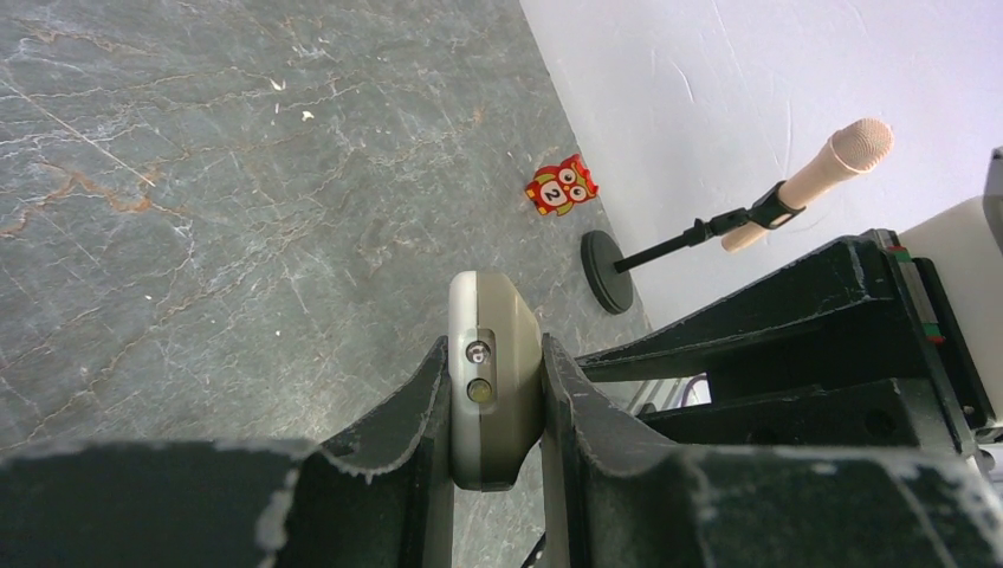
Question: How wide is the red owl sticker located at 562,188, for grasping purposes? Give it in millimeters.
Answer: To grasp the red owl sticker located at 562,188, the gripper must open about 69 millimeters.

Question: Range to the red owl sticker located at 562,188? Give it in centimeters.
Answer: The red owl sticker located at 562,188 is at a depth of 55.5 centimeters.

